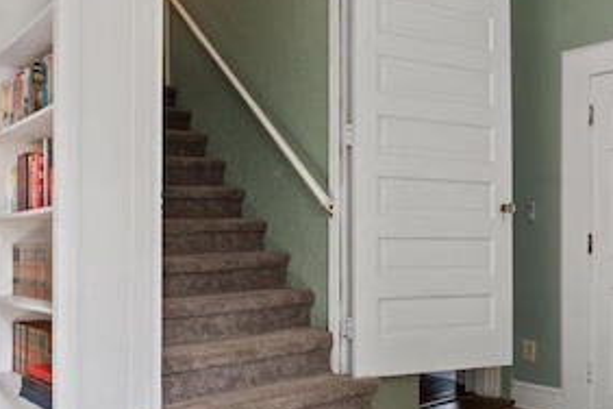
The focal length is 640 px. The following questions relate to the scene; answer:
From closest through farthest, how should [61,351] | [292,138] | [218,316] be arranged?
[61,351] → [218,316] → [292,138]

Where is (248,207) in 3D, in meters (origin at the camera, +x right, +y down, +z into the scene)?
(-0.35, 0.03, 3.73)

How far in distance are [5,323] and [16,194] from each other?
596 mm

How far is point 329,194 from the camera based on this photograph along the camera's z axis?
3.04 m

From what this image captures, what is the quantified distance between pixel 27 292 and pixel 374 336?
1.53 meters

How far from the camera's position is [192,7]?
444 cm

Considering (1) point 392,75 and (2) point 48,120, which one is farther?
(1) point 392,75

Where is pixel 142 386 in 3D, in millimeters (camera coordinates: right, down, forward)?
(-588, 649, 2200)

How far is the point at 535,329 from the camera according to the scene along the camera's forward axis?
12.3ft

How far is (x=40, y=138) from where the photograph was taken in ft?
8.67

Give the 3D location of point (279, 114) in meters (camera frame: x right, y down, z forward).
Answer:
(-0.16, -0.47, 3.45)

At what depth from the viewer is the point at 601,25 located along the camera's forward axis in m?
3.57

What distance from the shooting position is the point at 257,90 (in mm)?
3660

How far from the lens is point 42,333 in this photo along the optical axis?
245 centimetres

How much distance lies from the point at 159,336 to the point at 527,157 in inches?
98.8

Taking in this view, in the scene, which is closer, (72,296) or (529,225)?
(72,296)

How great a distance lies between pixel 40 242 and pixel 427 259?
1.77 m

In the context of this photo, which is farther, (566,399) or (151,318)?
(566,399)

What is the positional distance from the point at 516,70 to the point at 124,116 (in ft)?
8.41

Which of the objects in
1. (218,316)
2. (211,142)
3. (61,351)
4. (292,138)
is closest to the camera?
(61,351)

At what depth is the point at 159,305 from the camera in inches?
89.5

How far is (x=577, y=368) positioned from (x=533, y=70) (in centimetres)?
168

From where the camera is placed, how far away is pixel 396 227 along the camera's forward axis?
9.90 feet
